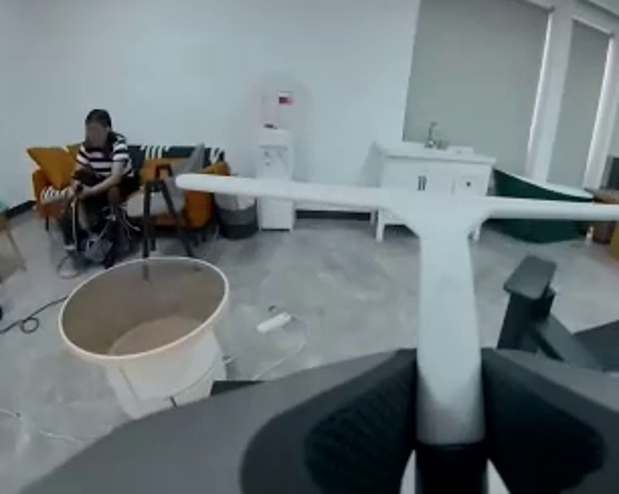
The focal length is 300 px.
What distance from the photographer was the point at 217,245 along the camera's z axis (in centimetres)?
244.3

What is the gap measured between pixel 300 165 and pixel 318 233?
635 mm

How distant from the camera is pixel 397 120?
247.9 cm

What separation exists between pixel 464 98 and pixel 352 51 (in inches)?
44.79

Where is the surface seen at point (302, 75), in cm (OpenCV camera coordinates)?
(-14.1, -140.0, 241.1)

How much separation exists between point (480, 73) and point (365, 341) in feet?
8.51

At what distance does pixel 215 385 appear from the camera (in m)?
0.39

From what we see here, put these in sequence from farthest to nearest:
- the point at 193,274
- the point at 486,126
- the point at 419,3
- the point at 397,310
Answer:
1. the point at 486,126
2. the point at 419,3
3. the point at 397,310
4. the point at 193,274

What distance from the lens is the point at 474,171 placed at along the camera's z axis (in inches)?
86.44

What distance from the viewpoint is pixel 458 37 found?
2.16m

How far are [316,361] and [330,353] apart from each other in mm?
78

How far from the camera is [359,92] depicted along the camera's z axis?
241.6 cm

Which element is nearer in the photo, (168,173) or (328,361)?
(328,361)

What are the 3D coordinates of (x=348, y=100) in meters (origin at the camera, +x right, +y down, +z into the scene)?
(0.270, -1.244, 2.455)

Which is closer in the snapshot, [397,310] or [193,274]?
[193,274]

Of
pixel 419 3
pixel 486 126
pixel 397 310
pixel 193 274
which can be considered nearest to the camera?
pixel 193 274

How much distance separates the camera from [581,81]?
81.47 inches

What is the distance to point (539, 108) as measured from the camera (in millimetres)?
2305

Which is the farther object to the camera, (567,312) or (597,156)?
(597,156)

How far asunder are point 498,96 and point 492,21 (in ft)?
2.51

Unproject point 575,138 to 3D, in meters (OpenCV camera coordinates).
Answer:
(2.863, -1.201, 2.346)

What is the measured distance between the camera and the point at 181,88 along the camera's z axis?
253.5 centimetres

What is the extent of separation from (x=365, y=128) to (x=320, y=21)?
0.99 meters
